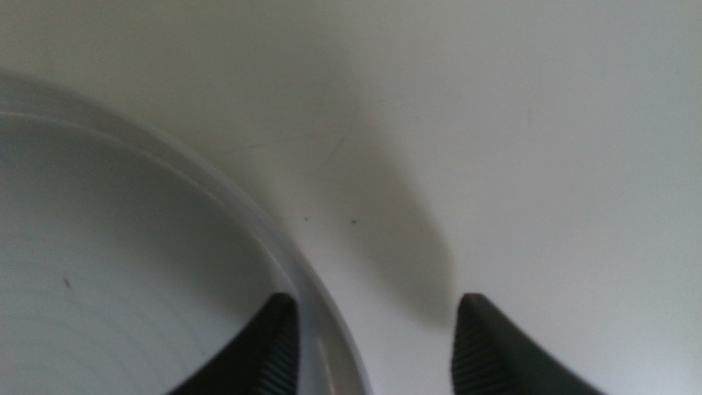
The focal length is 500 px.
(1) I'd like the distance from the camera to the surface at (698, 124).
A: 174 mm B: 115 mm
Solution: B: 115 mm
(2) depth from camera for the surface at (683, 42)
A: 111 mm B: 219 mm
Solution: A: 111 mm
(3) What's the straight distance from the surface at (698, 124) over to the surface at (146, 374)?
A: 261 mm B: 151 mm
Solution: B: 151 mm
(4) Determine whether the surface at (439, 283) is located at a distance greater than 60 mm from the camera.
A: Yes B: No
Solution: A: Yes
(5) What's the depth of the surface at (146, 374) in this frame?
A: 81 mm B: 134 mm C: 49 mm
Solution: B: 134 mm
